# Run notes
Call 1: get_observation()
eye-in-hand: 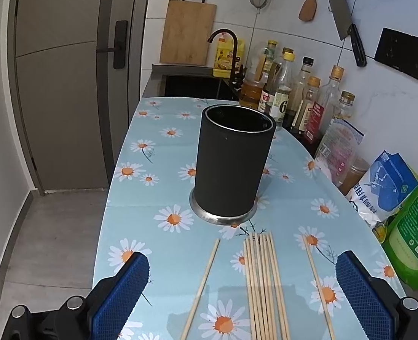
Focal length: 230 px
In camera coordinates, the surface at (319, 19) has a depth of 23.2 inches.
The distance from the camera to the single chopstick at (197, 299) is 10.3 inches.
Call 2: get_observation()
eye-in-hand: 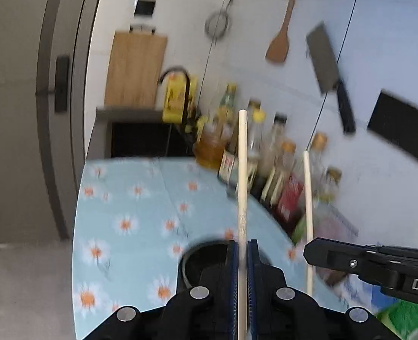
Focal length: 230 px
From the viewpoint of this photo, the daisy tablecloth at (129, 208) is 20.9 inches away.
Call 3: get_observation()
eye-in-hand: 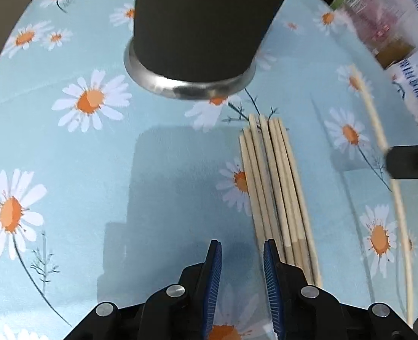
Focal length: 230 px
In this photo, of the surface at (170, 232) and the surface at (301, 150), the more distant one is the surface at (301, 150).
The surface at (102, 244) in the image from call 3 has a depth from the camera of 4.8 inches.
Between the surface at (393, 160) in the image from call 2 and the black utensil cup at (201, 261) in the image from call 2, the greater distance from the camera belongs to the surface at (393, 160) in the image from call 2.
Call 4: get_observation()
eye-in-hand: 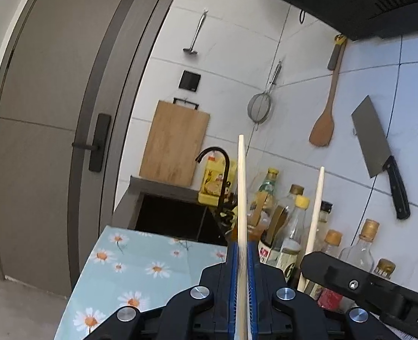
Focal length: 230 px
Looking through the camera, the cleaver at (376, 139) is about 15.8 inches away.
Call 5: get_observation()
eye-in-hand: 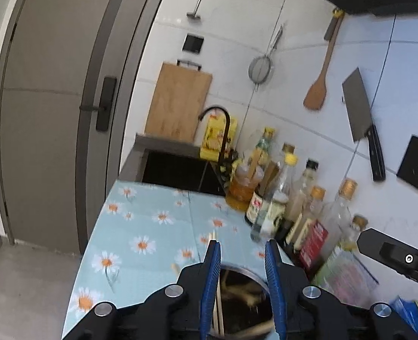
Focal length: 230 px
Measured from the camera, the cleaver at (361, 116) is 17.7 inches away.
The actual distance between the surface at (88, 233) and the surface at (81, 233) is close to 1.9 inches.
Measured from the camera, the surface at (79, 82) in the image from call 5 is 40.6 inches away.
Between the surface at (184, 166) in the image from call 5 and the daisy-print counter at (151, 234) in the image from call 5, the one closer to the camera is the daisy-print counter at (151, 234) in the image from call 5.
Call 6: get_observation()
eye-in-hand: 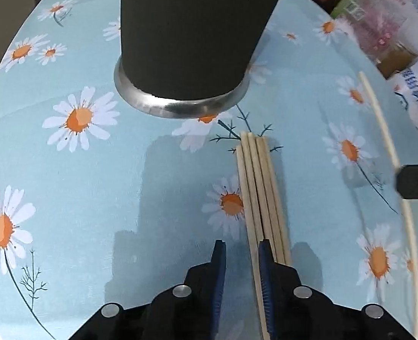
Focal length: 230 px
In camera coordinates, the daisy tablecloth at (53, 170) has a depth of 5.4 inches.
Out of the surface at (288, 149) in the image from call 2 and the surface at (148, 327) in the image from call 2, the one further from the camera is the surface at (288, 149) in the image from call 2.
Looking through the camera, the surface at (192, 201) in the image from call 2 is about 23.8 inches away.
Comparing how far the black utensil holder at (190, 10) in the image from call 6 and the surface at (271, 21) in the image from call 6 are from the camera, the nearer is the black utensil holder at (190, 10) in the image from call 6.
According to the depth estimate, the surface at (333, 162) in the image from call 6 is 7.1 inches from the camera.
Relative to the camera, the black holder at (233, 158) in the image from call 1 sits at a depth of 12.3 inches.
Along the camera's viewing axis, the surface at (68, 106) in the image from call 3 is 6.0 inches out.
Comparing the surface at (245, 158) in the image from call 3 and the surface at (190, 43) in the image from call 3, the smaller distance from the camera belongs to the surface at (190, 43) in the image from call 3.
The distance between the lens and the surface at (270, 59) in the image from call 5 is 38.6 inches.
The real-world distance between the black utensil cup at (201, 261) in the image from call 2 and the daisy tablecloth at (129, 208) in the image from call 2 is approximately 12.8 inches.
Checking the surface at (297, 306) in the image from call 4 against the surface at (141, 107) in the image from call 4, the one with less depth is the surface at (297, 306) in the image from call 4.
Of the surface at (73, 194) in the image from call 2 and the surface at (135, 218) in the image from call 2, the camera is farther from the surface at (73, 194) in the image from call 2.
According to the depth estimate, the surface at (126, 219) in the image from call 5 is 21.7 inches from the camera.
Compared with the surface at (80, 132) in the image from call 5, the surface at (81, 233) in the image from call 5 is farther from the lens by 8.5 inches.
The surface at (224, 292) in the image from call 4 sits 3.1 inches from the camera.
